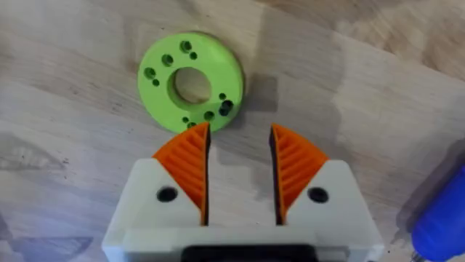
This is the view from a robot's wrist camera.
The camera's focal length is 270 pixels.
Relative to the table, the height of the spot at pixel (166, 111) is 2.0 cm.
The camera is 24.3 cm above the table.
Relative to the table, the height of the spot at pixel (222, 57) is 2.0 cm.
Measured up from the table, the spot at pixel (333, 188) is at 14.7 cm.
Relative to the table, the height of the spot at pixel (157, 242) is 17.9 cm.
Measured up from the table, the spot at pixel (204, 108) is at 1.8 cm.
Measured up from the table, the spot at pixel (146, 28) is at 0.0 cm.
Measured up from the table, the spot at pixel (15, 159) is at 0.0 cm.
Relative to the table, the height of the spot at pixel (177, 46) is 2.1 cm.
